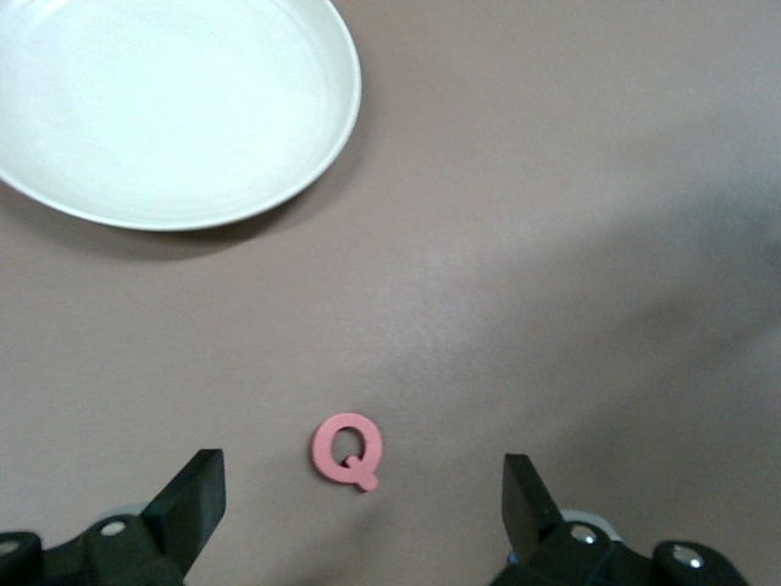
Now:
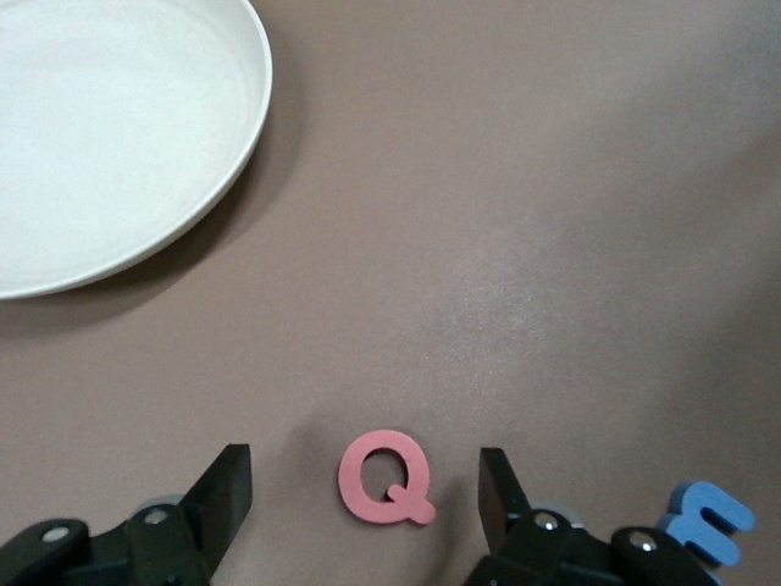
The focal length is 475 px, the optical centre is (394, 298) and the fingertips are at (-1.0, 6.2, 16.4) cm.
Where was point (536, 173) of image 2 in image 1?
[524, 257]
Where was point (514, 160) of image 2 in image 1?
[511, 240]
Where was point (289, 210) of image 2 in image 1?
[333, 221]
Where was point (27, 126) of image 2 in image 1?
[136, 74]
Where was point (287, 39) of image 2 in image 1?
[370, 79]
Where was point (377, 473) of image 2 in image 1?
[343, 444]
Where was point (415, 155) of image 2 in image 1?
[440, 211]
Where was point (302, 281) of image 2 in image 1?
[326, 281]
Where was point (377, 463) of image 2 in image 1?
[345, 436]
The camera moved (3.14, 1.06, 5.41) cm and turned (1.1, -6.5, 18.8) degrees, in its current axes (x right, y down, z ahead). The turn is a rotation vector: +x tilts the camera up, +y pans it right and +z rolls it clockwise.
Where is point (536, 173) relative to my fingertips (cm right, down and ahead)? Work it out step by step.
In image 1: (524, 257)
Lens distortion: small
Corrected for the turn = (524, 257) rotated by (-1.1, 6.5, -18.8) degrees = (563, 215)
Disparity in y = 215 - 173 = 42 px
Pixels from centre = 215 - 298 = -83 px
Depth = (focal length * move down - pixels from centre * move ahead) / disparity = (475 * 1.06 - (-83) * 5.41) / 42 = (503.5 - (-449.03)) / 42 = 952.53 / 42 = 22.7 cm
Right of the camera = (x - centre x) * depth / focal length = (536 - 394) * 22.7 / 475 = 6.8 cm
Down from the camera = (y - centre y) * depth / focal length = (173 - 298) * 22.7 / 475 = -6.0 cm
From the fingertips = (right, down, depth) - fingertips = (6.8, -6.0, 22.7) - (-1.0, 6.2, 16.4) = (7.8, -12.2, 6.3) cm
Would closing now pinch that exact spot? no
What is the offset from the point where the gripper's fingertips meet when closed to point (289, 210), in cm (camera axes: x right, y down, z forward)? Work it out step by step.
In image 1: (333, 221)
Lens distortion: small
Corrected for the turn = (333, 221) rotated by (-1.1, 6.5, -18.8) degrees = (367, 246)
Disparity in x = 367 - 289 = 78 px
Pixels from centre = 367 - 394 = -27 px
Depth = (focal length * move right - pixels from centre * move ahead) / disparity = (475 * 3.14 - (-27) * 5.41) / 78 = (1491.5 - (-146.07)) / 78 = 1637.57 / 78 = 21.0 cm
Right of the camera = (x - centre x) * depth / focal length = (289 - 394) * 21.0 / 475 = -4.6 cm
Down from the camera = (y - centre y) * depth / focal length = (210 - 298) * 21.0 / 475 = -3.9 cm
From the fingertips = (right, down, depth) - fingertips = (-4.6, -3.9, 21.0) - (-1.0, 6.2, 16.4) = (-3.6, -10.1, 4.6) cm
Would closing now pinch that exact spot? no
